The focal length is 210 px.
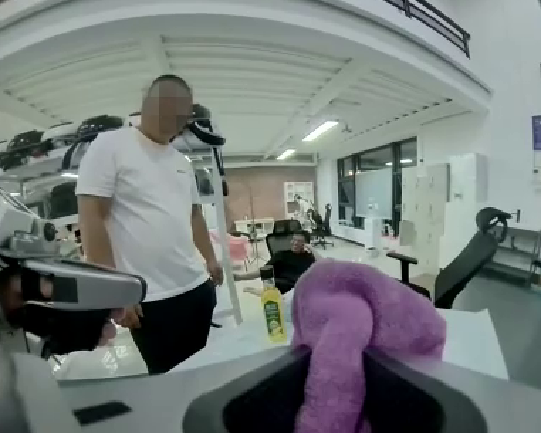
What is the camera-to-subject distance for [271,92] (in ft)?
9.689

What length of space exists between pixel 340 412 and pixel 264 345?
1.671 feet

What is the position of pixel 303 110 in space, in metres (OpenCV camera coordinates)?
(0.459, -1.763, 3.399)

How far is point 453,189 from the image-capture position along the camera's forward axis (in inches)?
87.83

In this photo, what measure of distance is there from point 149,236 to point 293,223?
6.241 feet

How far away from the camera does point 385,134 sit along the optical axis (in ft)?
12.969

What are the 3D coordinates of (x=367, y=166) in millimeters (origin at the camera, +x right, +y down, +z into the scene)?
(2409, -1346, 5109)

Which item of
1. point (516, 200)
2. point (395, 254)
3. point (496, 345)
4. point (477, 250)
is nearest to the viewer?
point (496, 345)

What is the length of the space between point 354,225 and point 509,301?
4.248 metres

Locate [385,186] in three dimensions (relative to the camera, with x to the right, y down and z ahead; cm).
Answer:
(258.8, -75.3, 444.8)

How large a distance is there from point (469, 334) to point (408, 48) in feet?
7.700

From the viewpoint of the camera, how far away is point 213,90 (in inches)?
111.18

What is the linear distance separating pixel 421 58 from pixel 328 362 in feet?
8.413

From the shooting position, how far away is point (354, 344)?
3.16 inches

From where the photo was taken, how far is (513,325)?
883mm

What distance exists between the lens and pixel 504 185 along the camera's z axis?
1.685m

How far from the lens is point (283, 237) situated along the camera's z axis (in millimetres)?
2413

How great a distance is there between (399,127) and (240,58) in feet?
10.166

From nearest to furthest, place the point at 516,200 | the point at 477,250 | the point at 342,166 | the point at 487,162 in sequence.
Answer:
the point at 477,250 < the point at 516,200 < the point at 487,162 < the point at 342,166

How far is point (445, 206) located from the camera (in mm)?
2340

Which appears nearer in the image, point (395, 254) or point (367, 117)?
point (395, 254)

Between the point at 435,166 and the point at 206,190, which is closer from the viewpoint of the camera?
the point at 206,190

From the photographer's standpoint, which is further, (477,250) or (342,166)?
(342,166)
